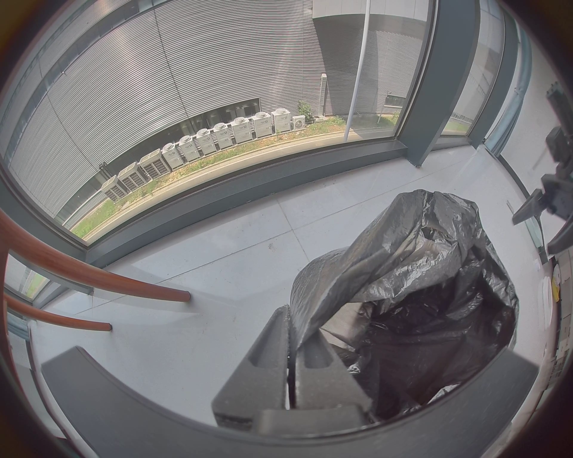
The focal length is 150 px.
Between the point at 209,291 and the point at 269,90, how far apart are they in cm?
50.2

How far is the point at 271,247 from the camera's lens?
0.387 m

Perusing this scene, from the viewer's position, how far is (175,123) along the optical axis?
263mm

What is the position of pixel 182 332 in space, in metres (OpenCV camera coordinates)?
(-0.246, 0.246, 0.283)

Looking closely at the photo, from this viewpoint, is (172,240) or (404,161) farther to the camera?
(404,161)

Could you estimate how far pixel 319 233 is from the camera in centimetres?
40.2

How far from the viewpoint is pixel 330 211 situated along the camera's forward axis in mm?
435

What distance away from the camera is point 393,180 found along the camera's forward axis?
0.501 m

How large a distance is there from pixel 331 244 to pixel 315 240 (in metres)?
0.043

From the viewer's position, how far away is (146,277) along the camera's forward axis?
1.131ft

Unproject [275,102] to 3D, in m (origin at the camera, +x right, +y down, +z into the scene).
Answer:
(-0.026, -0.318, 0.322)

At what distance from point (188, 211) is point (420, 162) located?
91.6cm

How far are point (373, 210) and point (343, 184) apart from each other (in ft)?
0.426

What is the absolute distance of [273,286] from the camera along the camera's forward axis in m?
0.340

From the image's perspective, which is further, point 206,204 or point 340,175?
point 340,175

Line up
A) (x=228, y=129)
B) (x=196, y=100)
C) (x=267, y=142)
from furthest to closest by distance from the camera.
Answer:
(x=267, y=142) > (x=228, y=129) > (x=196, y=100)

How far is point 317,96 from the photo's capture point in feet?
1.113

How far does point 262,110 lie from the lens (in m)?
0.328

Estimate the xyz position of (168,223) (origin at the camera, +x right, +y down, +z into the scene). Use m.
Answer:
(-0.335, -0.016, 0.378)

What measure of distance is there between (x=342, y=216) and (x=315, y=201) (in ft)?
0.298

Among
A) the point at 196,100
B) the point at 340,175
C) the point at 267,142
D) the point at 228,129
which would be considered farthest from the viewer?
the point at 340,175

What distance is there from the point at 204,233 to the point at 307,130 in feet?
1.423

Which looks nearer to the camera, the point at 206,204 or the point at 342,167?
the point at 206,204
